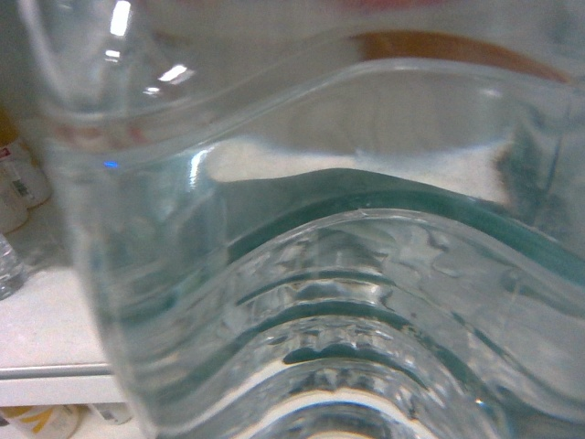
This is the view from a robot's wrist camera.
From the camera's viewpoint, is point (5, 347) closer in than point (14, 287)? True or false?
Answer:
true
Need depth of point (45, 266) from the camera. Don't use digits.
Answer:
forty-five centimetres
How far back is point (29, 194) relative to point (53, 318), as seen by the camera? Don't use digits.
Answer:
seven centimetres
